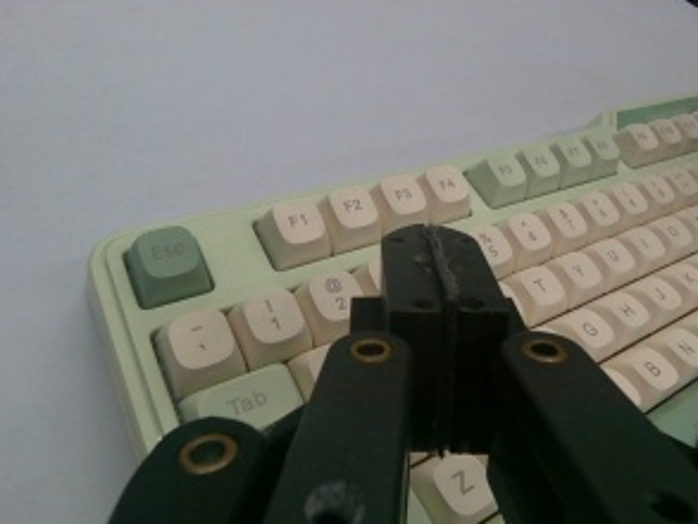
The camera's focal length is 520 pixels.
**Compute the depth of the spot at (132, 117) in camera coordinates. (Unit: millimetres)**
approx. 231 mm

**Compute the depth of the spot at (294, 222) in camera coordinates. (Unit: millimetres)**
approx. 153 mm

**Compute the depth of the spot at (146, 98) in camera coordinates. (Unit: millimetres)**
approx. 241 mm

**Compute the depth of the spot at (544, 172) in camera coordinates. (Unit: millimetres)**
approx. 195 mm

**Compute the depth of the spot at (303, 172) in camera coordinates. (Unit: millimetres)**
approx. 228 mm

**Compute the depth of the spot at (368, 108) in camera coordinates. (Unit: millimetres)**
approx. 269 mm

